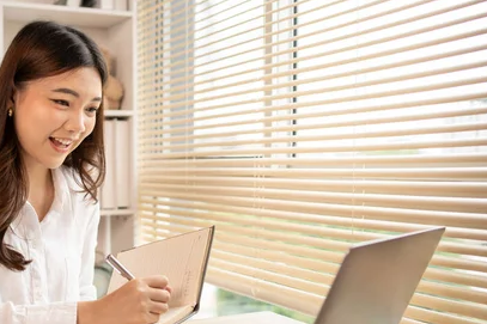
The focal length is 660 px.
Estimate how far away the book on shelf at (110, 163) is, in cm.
256.1
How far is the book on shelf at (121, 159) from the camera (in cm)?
258.0
